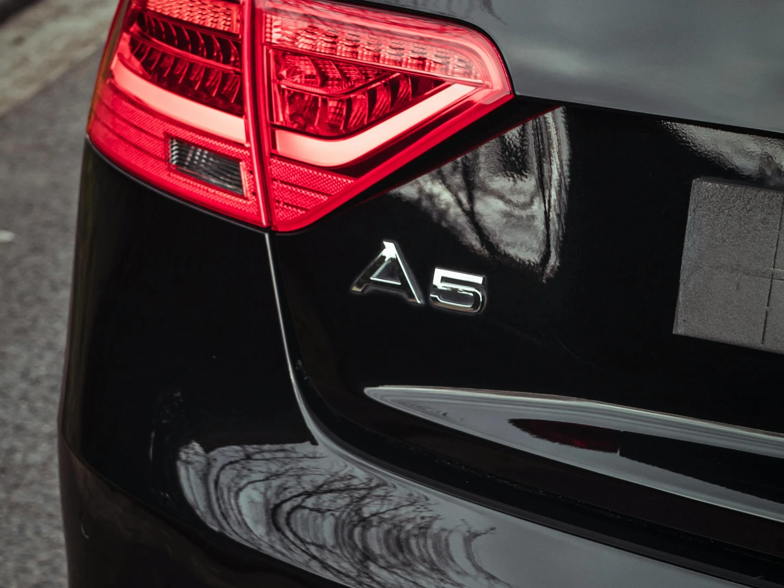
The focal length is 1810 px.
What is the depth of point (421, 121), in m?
1.56
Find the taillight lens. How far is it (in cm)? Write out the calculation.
Pixel: (278, 104)
Endpoints: (96, 93), (509, 96)
Apparent size = sqrt((509 - 96)^2 + (96 - 93)^2) = 413 px
Physical size ≈ 37.2 cm
Distance from the camera = focal length * physical size / apparent size = 1810 * 37.2 / 413 = 163.0 cm
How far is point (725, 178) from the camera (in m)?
1.45
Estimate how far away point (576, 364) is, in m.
1.55
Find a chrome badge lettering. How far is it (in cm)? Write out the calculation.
Pixel: (408, 288)
Endpoints: (361, 271), (487, 299)
Apparent size = sqrt((487 - 361)^2 + (299 - 271)^2) = 129 px
Physical size ≈ 11.3 cm
Distance from the camera = focal length * physical size / apparent size = 1810 * 11.3 / 129 = 158.6 cm
